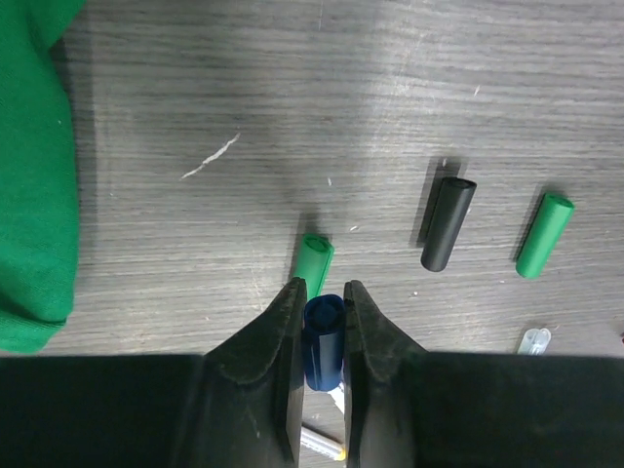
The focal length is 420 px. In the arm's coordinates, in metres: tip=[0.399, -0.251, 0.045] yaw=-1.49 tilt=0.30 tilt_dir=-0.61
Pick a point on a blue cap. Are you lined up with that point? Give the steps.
Blue cap: pixel (324, 312)
Spot straight below the gripper: (314, 260)
Offset right in the image: about -0.004 m
Offset up in the image: about 0.016 m (measured parallel to the ground, though from here the point appears below the landing spot)
Image right, in the arm's axes = (cos(yaw), sin(yaw)) = (cos(-1.49), sin(-1.49)) = (0.081, -0.997)
Image up, in the arm's axes = (-sin(yaw), cos(yaw)) = (0.997, 0.081)
Move = offset right * image right + offset up * image up = -0.004 * (0.081, -0.997) + 0.016 * (0.997, 0.081) = (0.016, 0.005) m
Target = tip + move = (0.399, -0.251) + (0.016, 0.005) = (0.415, -0.246) m
Distance to move = sqrt(0.016^2 + 0.005^2) = 0.017 m
Lined up (within 0.02 m)? 0.017 < 0.02, so yes
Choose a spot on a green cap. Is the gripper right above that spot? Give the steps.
Green cap: pixel (557, 209)
Spot straight below the gripper: (314, 260)
Offset right in the image: about 0.098 m
Offset up in the image: about 0.012 m
Image right, in the arm's axes = (cos(yaw), sin(yaw)) = (cos(-1.49), sin(-1.49)) = (0.081, -0.997)
Image up, in the arm's axes = (-sin(yaw), cos(yaw)) = (0.997, 0.081)
Move = offset right * image right + offset up * image up = 0.098 * (0.081, -0.997) + 0.012 * (0.997, 0.081) = (0.020, -0.097) m
Target = tip + move = (0.399, -0.251) + (0.020, -0.097) = (0.419, -0.348) m
Distance to move = sqrt(0.020^2 + (-0.097)^2) = 0.099 m
Lined up (within 0.02 m)? 0.099 >= 0.02, so no
